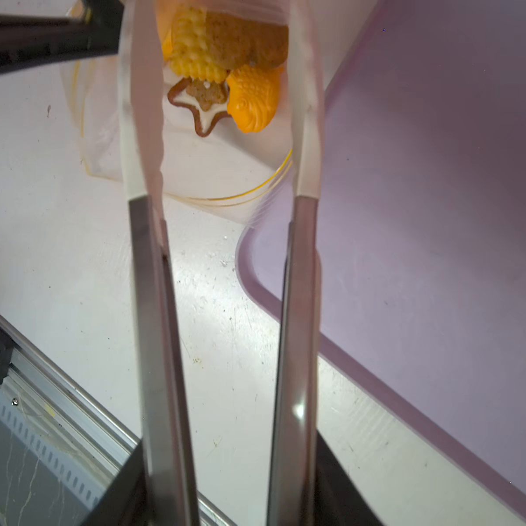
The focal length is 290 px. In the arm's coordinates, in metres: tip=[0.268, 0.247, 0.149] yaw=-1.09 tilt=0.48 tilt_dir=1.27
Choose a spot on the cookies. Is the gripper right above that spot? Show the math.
Cookies: pixel (255, 105)
Where the gripper would land: (299, 309)
Offset right in the image: about -0.026 m
Offset up in the image: about 0.129 m
Image right, in the arm's axes = (cos(yaw), sin(yaw)) = (cos(-1.09), sin(-1.09)) = (0.462, -0.887)
Image up, in the arm's axes = (-sin(yaw), cos(yaw)) = (0.887, 0.462)
Move = offset right * image right + offset up * image up = -0.026 * (0.462, -0.887) + 0.129 * (0.887, 0.462) = (0.102, 0.083) m
Goal = tip + move = (0.268, 0.247) + (0.102, 0.083) = (0.370, 0.330) m
Distance to move = sqrt(0.102^2 + 0.083^2) = 0.132 m
Lined up (within 0.02 m)? 0.132 >= 0.02, so no
